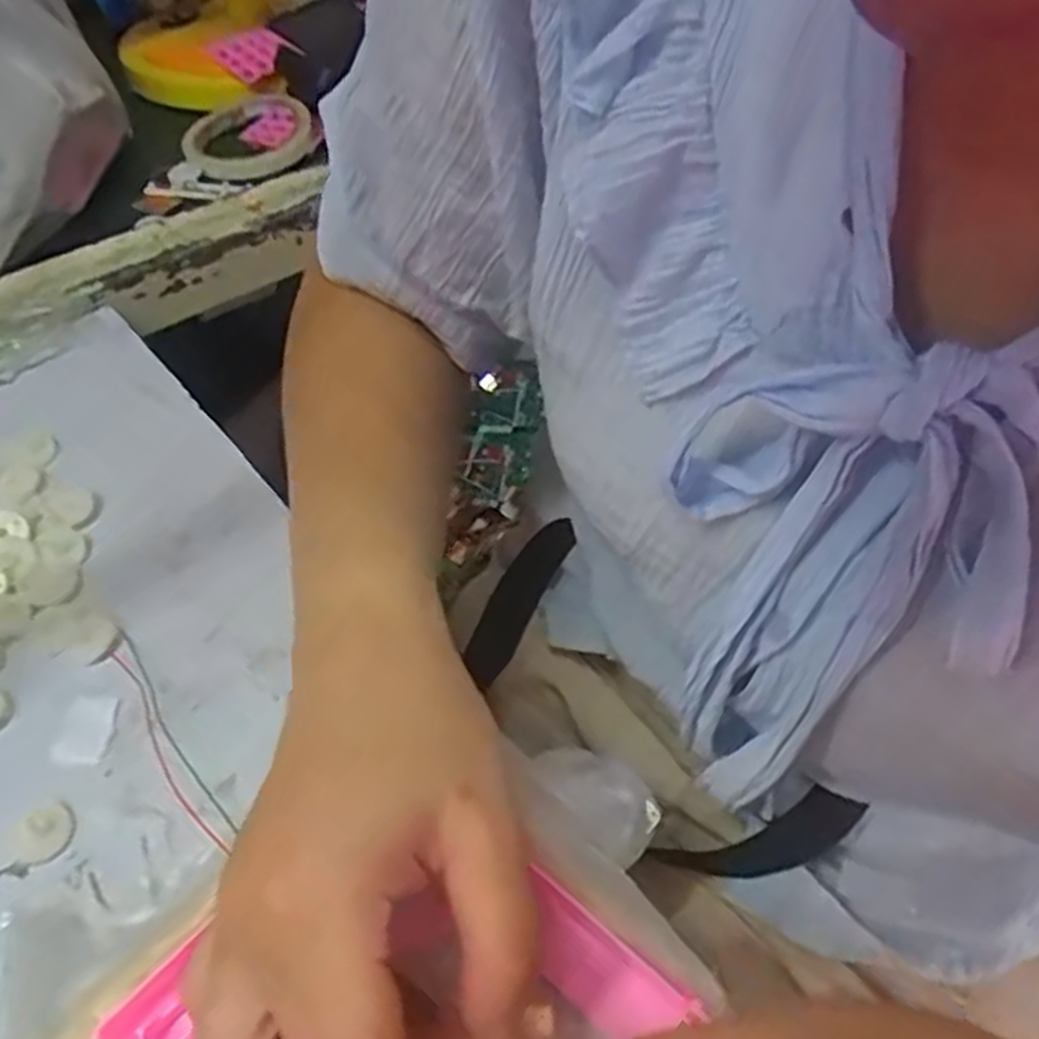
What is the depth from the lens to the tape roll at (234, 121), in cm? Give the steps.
Edge pixels: (190, 165), (311, 115)
True size parallel to the image plane ≈ 9.6 cm
Size in the image = √((311 - 190)² + (165 - 115)²) = 131 px
Focal length ≈ 880 px
Depth = focal length · true size / size in the image = 880 · 9.6 / 131 = 64.5 cm
